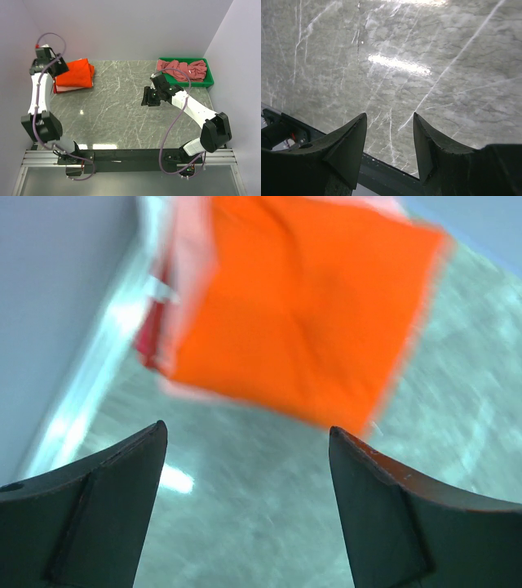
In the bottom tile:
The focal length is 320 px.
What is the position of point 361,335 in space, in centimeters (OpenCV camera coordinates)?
(9.9, -5.7, 31.0)

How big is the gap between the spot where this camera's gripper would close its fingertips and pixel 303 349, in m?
0.176

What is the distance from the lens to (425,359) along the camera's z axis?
42.2 cm

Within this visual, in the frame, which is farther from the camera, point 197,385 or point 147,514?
point 197,385

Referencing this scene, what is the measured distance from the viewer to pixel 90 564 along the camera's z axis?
0.084m

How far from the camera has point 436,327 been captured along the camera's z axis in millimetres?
422

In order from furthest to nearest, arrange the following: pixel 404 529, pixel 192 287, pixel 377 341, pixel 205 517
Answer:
1. pixel 205 517
2. pixel 377 341
3. pixel 192 287
4. pixel 404 529

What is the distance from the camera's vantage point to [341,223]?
0.944 ft

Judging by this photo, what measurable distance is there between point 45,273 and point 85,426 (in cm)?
18.0

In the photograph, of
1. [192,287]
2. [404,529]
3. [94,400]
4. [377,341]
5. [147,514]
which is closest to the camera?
[404,529]

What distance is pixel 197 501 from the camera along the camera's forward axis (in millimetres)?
385

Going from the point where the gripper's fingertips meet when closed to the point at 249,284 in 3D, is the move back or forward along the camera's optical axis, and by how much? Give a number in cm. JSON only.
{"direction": "forward", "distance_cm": 13.6}

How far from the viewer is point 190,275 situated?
291 mm

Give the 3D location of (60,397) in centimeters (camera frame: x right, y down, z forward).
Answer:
(-22.0, 0.4, 34.9)

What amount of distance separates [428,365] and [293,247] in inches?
10.03

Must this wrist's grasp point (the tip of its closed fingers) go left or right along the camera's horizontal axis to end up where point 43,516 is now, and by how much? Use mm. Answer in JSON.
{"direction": "left", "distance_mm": 39}

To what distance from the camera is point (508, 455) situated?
17.56 inches

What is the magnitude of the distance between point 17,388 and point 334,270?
0.991ft

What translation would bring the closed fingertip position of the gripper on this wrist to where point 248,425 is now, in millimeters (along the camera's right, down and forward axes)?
(-8, 20, 241)

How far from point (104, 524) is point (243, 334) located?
0.715 feet

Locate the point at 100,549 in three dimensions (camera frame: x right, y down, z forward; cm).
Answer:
(-4.5, 4.4, 8.9)

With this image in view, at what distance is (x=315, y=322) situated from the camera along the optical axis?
11.92 inches

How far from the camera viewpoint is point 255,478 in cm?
39.4

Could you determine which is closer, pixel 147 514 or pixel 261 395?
pixel 147 514

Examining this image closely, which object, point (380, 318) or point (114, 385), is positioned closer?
point (380, 318)

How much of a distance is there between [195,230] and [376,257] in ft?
0.557

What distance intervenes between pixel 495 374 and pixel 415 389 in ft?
0.405
